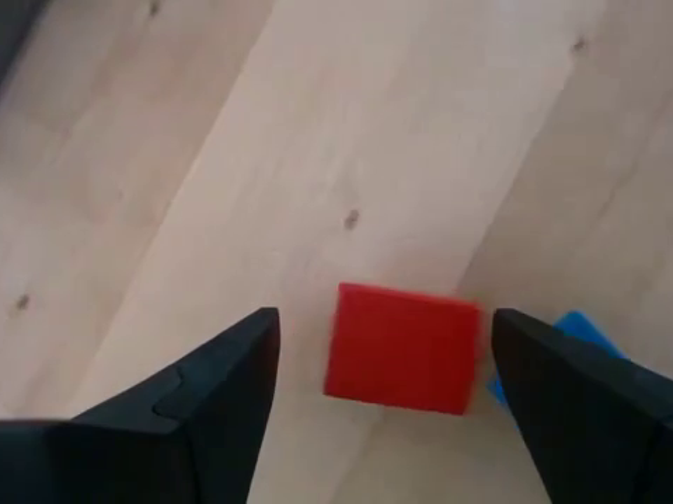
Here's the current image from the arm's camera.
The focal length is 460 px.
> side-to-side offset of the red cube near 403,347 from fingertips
0.5cm right
